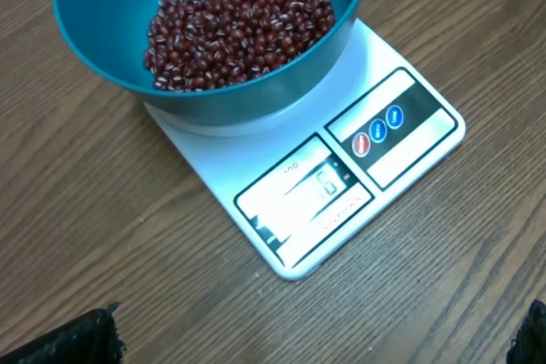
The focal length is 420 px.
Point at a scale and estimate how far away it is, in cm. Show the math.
Location: (303, 170)
Edge pixels: (216, 199), (395, 50)
Apparent size = √((395 − 216)² + (199 − 50)²) = 233 px
Physical size ≈ 15.2 cm
Distance from the camera = focal length × physical size ÷ apparent size = 420 × 15.2 ÷ 233 = 27.4 cm
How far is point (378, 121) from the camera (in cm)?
26.4
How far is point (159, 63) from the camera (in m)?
0.25
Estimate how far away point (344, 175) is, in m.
0.26
